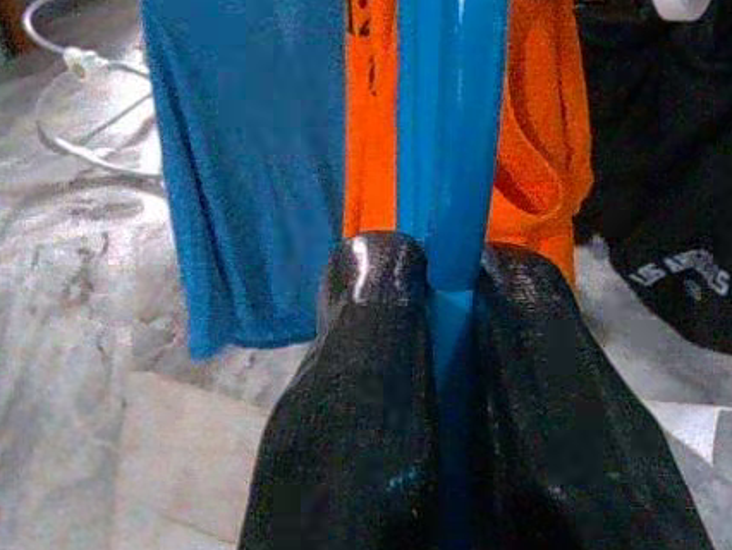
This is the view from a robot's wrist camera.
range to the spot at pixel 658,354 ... 1106 millimeters.
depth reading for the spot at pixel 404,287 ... 77 millimeters.
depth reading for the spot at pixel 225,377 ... 1143 millimeters.
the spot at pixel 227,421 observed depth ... 1072 millimeters.
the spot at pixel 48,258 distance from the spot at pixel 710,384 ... 1249 millimeters.
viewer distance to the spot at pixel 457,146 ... 77 millimeters.
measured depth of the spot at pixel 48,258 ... 1447 millimeters.
